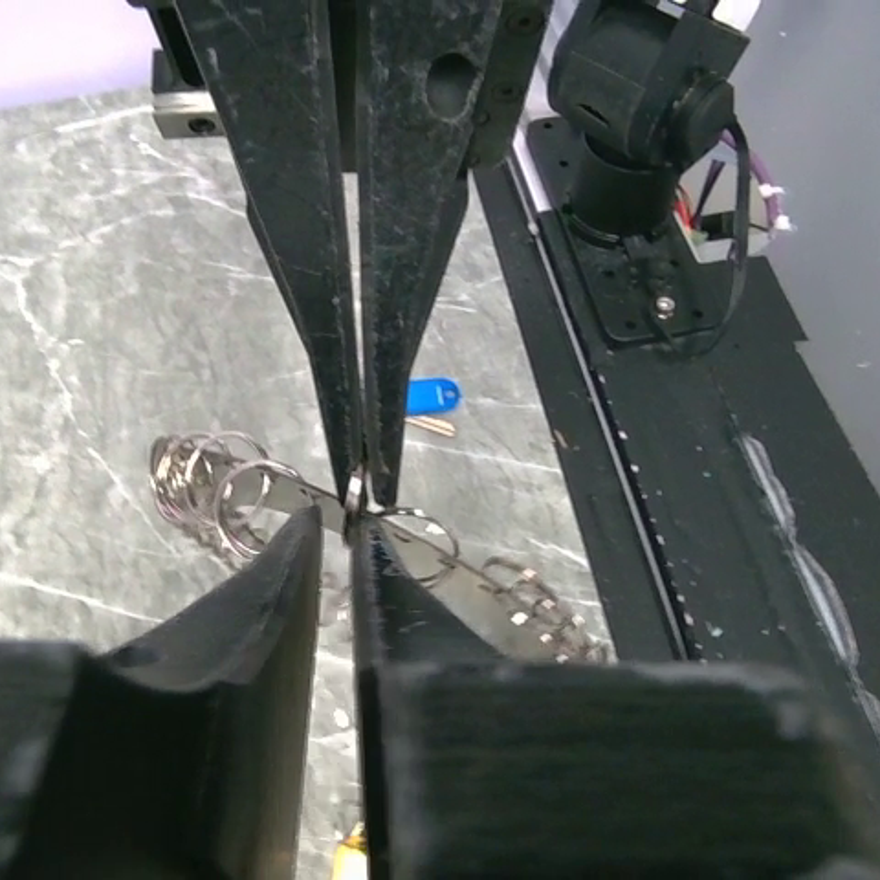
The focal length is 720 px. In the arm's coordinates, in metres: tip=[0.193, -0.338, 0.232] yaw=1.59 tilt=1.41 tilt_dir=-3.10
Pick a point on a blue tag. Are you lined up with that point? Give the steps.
Blue tag: pixel (429, 395)
Where the gripper would land if it went straight down: (335, 529)
Error right in the picture ~ 0.015 m
Error up in the picture ~ 0.176 m
Picture right, in the arm's axes = (cos(yaw), sin(yaw)) = (cos(1.59), sin(1.59)) = (-0.019, 1.000)
Picture up, in the arm's axes = (-sin(yaw), cos(yaw)) = (-1.000, -0.019)
Move = error right * picture right + error up * picture up = 0.015 * (-0.019, 1.000) + 0.176 * (-1.000, -0.019) = (-0.176, 0.012) m
New position = tip + move = (0.193, -0.338) + (-0.176, 0.012) = (0.017, -0.326) m
Distance to move = sqrt((-0.176)**2 + 0.012**2) = 0.176 m
Lined up (within 0.02 m)? 0.176 >= 0.02, so no
